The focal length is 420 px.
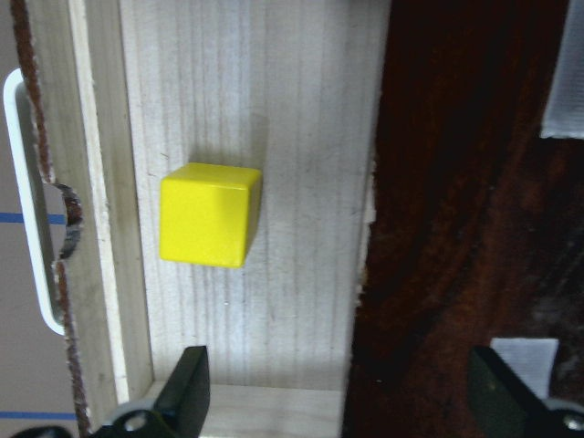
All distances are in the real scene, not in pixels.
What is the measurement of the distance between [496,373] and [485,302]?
0.091 meters

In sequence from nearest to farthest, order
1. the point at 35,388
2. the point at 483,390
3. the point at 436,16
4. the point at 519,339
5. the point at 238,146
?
the point at 483,390 → the point at 436,16 → the point at 519,339 → the point at 238,146 → the point at 35,388

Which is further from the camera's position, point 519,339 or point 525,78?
point 519,339

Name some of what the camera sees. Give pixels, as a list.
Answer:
- white handle (23, 201)

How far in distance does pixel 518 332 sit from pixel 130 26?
0.901 ft

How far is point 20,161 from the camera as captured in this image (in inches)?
9.56

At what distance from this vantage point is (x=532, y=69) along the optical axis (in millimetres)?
175

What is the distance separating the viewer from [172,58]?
0.836 feet

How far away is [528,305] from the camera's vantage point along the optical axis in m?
0.210

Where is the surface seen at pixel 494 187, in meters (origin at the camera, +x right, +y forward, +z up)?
(0.090, 0.191, 0.015)

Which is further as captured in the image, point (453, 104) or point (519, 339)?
point (519, 339)

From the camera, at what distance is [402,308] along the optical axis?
20.9 centimetres

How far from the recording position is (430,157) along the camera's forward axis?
18.6 cm

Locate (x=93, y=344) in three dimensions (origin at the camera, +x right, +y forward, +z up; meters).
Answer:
(-0.120, 0.252, -0.074)

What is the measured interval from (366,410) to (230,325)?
119 mm

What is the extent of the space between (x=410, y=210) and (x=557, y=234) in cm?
7.2

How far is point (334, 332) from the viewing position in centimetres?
30.4

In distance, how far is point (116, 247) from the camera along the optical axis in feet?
0.856
